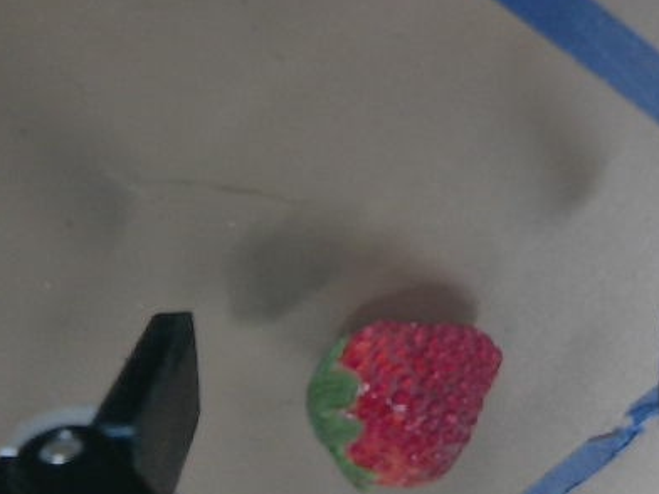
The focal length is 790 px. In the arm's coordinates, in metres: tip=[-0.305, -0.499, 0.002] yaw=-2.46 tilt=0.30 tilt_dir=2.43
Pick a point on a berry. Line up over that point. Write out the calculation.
Berry: pixel (404, 405)
Where the gripper would land: (426, 331)
Error right in the image ≈ -0.006 m
Error up in the image ≈ -0.001 m
Image right, in the arm's axes = (cos(yaw), sin(yaw)) = (cos(-2.46), sin(-2.46)) = (-0.777, -0.630)
Image up, in the arm's axes = (-sin(yaw), cos(yaw)) = (0.630, -0.777)
Move = error right × image right + error up × image up = -0.006 × (-0.777, -0.630) + (-0.001) × (0.630, -0.777) = (0.004, 0.005) m
New position = tip + move = (-0.305, -0.499) + (0.004, 0.005) = (-0.301, -0.494) m
Distance to move = √(0.004² + 0.005²) = 0.006 m
Lined up before the move (within 0.02 m)? 0.006 < 0.02, so yes
